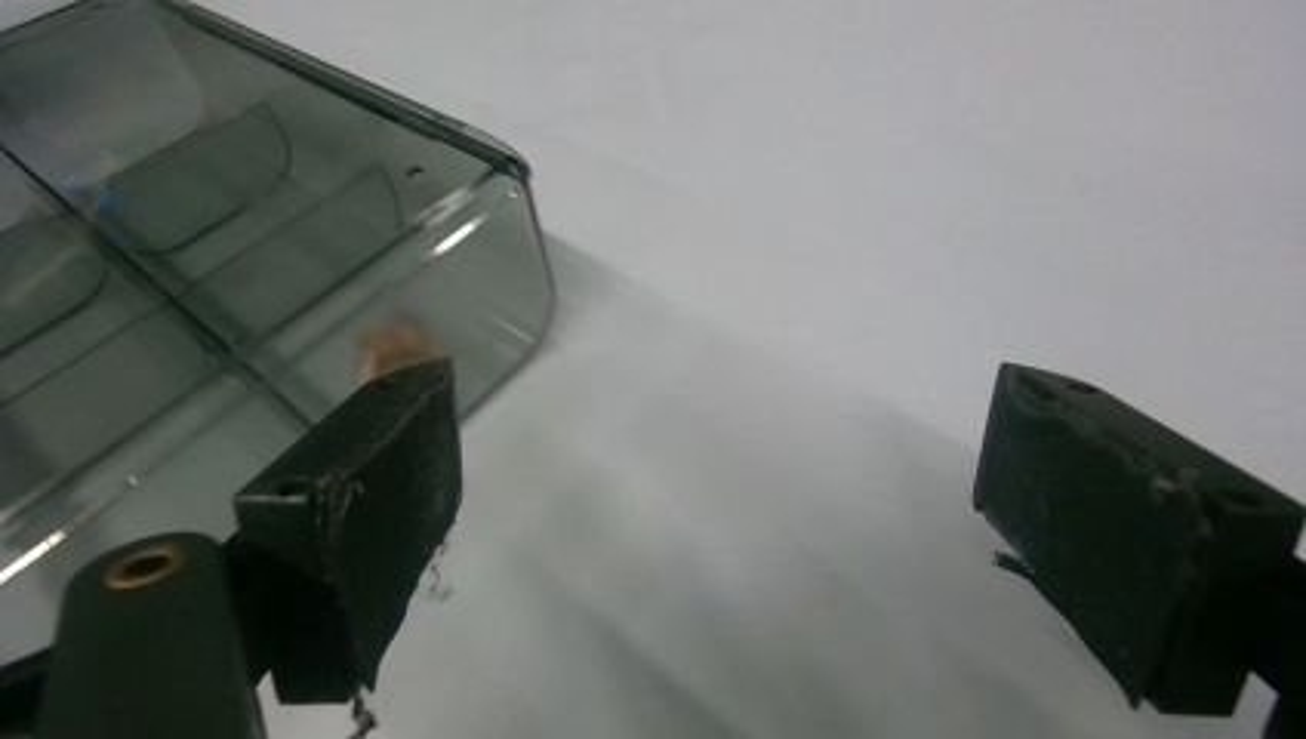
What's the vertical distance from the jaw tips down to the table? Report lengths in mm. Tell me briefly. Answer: The fingertips are 32 millimetres off the table.
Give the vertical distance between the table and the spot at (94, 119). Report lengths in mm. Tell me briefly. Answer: The spot at (94, 119) is 20 millimetres above the table.
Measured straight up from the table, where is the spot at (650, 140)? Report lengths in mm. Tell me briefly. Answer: The spot at (650, 140) is 0 millimetres above the table.
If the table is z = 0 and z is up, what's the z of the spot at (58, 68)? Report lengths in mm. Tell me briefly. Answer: Relative to the table, the height of the spot at (58, 68) is 37 millimetres.
